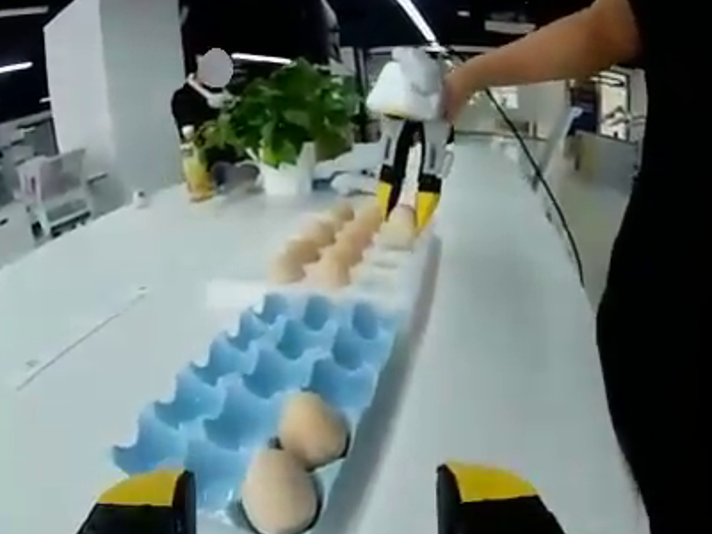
[request] Please report the distance between the lens and pixel [444, 166]. Give it in cm.
[reply] ~41.1 cm
[request] Please report the distance between the lens and pixel [417, 40]. Give it in cm.
[reply] ~466.5 cm
[request] Please report the distance between the lens and pixel [604, 141]. Give it in cm.
[reply] ~410.5 cm
